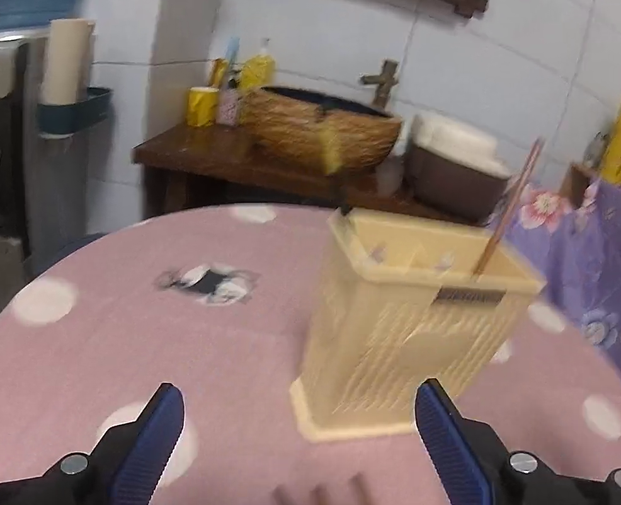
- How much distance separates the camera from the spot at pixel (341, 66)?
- 108.1 cm
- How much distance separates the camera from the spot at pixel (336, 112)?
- 75.1 cm
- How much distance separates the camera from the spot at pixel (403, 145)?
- 113.5 cm
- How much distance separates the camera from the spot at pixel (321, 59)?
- 107.4 cm
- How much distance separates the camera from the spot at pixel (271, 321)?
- 37.8 cm
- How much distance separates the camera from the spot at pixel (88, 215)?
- 91.8 cm
